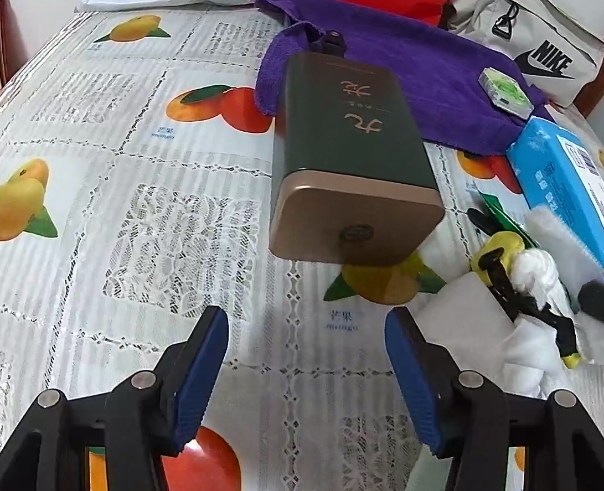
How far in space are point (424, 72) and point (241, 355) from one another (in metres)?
0.353

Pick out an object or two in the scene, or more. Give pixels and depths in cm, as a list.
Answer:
- fruit-print cloth (63,186): 17.5 cm

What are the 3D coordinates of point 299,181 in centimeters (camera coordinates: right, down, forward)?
(-0.1, -2.7, 14.0)

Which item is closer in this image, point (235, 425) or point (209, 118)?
point (235, 425)

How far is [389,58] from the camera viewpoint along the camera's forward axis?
1.099 ft

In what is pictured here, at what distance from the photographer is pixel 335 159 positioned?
0.487ft

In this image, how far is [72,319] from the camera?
0.142 m

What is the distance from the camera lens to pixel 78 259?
15.7 centimetres

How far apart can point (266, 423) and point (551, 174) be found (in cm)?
28.8

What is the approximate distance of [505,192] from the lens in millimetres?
266

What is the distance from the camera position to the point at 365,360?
0.167 metres

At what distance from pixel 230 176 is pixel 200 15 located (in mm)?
256

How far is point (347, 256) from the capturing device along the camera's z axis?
0.611ft

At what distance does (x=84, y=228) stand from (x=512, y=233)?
25.7 centimetres

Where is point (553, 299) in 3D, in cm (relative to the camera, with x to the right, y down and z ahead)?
(12.7, 2.9, 13.6)

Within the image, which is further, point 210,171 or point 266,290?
point 210,171

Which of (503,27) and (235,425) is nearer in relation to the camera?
(235,425)

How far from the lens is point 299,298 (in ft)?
0.582
